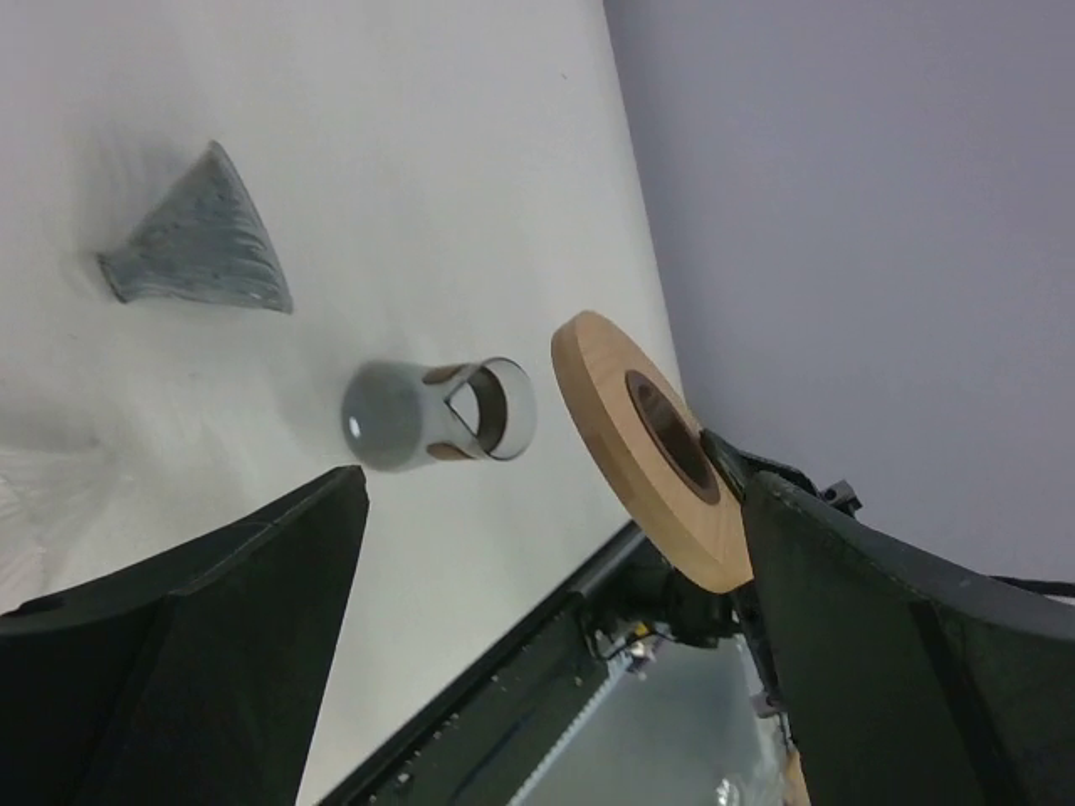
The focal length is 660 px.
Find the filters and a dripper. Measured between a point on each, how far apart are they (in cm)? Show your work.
Filters: pixel (37, 518), depth ~ 34.8 cm
Dripper: pixel (194, 244), depth ~ 37.1 cm
Gap in the image plane ~ 16.9 cm
Depth gap = 37.1 - 34.8 = 2.3 cm
Straight-line distance = sqrt(gap in the image plane**2 + depth gap**2) = sqrt(16.9**2 + 2.3**2) = 17.1 cm
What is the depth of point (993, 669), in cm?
6.3
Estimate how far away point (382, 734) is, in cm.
51.4
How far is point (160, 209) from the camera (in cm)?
37.1
